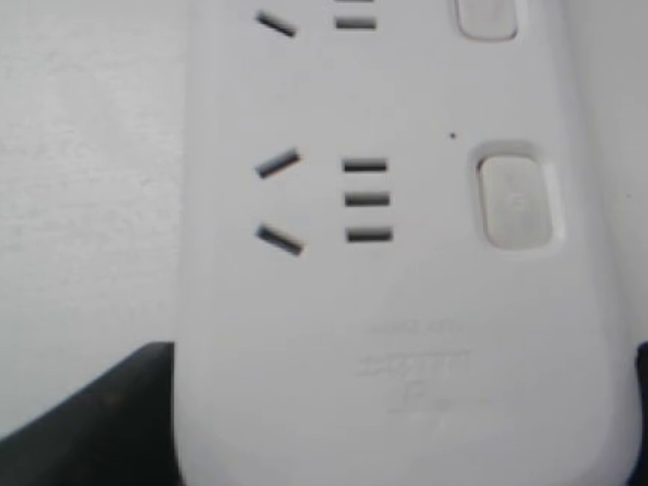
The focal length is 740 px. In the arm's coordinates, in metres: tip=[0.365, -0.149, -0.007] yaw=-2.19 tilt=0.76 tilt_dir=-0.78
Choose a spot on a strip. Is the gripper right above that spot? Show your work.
Strip: pixel (393, 278)
Spot straight below the gripper: (414, 425)
Offset right in the picture ≈ -0.005 m
Offset up in the picture ≈ 0.022 m
Picture right, in the arm's axes = (cos(yaw), sin(yaw)) = (cos(-2.19), sin(-2.19)) = (-0.580, -0.814)
Picture up, in the arm's axes = (-sin(yaw), cos(yaw)) = (0.814, -0.580)
Move = offset right × picture right + offset up × picture up = -0.005 × (-0.580, -0.814) + 0.022 × (0.814, -0.580) = (0.021, -0.009) m
New position = tip + move = (0.365, -0.149) + (0.021, -0.009) = (0.386, -0.158) m
Distance to move = √(0.021² + (-0.009)²) = 0.023 m
Lined up (within 0.02 m)? 0.023 ≥ 0.02, so no
